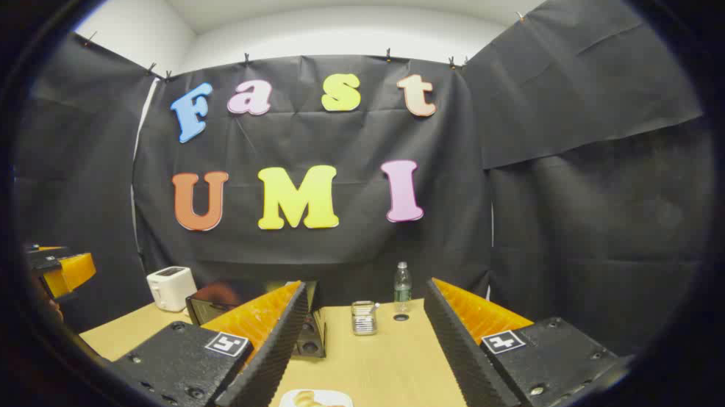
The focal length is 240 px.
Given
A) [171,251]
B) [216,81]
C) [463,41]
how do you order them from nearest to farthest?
1. [171,251]
2. [216,81]
3. [463,41]

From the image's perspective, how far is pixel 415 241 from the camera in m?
1.04

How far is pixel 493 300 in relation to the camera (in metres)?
0.91

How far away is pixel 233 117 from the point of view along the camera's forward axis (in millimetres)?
1025

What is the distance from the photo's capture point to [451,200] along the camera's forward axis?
3.503 feet

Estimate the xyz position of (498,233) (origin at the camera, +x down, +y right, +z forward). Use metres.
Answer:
(0.165, 0.622, 0.948)

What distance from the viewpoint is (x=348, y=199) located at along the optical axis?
3.470 feet

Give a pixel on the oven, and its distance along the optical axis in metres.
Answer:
[210, 304], 0.458 metres

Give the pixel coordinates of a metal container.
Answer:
(364,318)

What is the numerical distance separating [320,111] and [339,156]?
30.0cm

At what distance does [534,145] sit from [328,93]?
103.6 cm

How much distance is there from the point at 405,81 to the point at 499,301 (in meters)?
1.40

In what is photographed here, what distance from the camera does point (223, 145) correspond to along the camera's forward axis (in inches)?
39.38

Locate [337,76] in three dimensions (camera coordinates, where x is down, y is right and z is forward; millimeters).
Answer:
(-796, -138, 1136)

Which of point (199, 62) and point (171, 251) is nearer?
point (171, 251)

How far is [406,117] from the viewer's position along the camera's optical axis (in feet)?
3.72

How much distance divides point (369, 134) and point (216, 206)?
834 mm

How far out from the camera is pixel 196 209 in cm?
93.2

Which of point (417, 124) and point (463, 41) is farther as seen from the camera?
point (463, 41)
